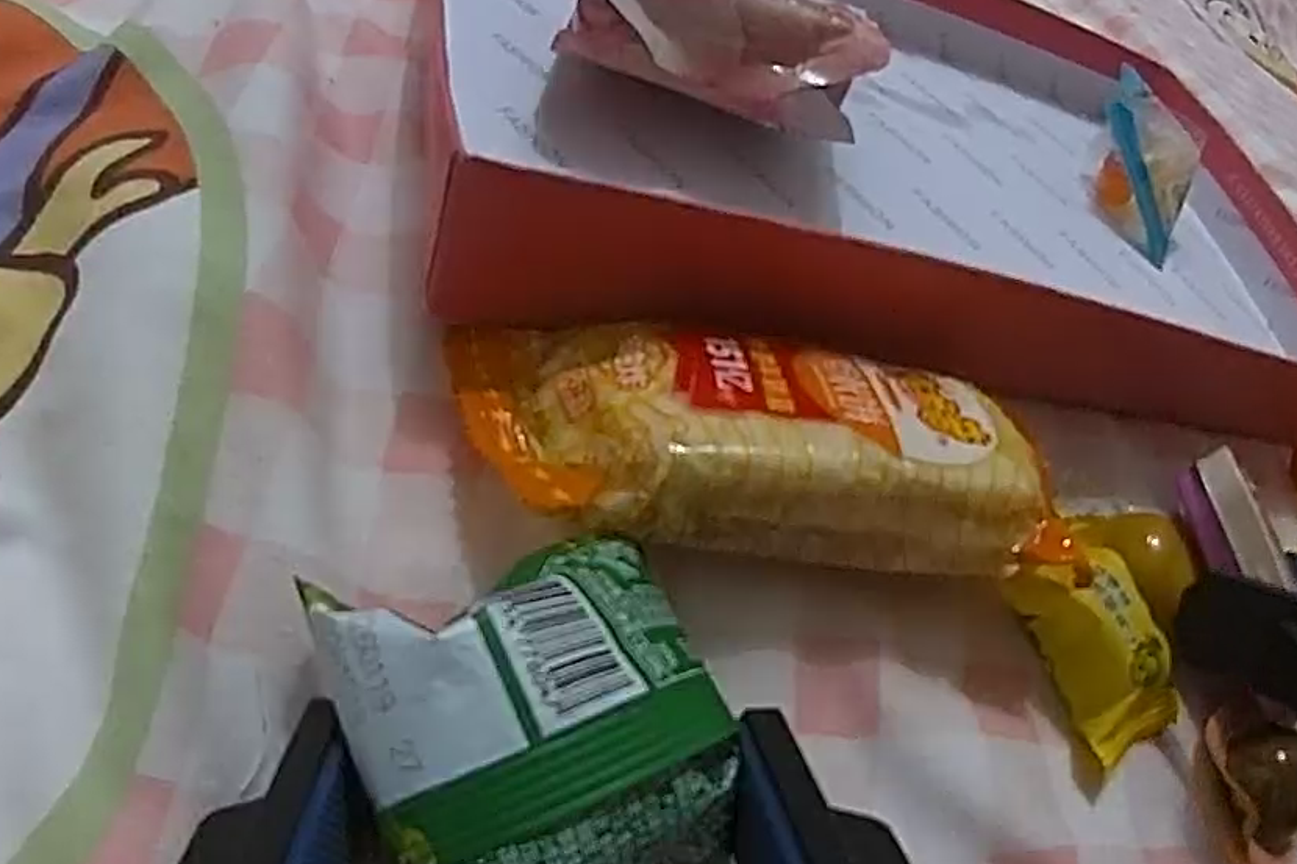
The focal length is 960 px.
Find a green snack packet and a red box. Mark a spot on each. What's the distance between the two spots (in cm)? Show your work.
Green snack packet: at (546, 744), depth ≈ 10.1 cm
Red box: at (589, 194), depth ≈ 13.9 cm
Gap in the image plane ≈ 7.2 cm
Depth gap = 13.9 - 10.1 = 3.8 cm
Straight-line distance = √(gap in the image plane² + depth gap²) = √(7.2² + 3.8²) = 8.1 cm
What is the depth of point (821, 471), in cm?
13.3
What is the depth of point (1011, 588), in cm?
15.3
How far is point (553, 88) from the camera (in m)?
0.21
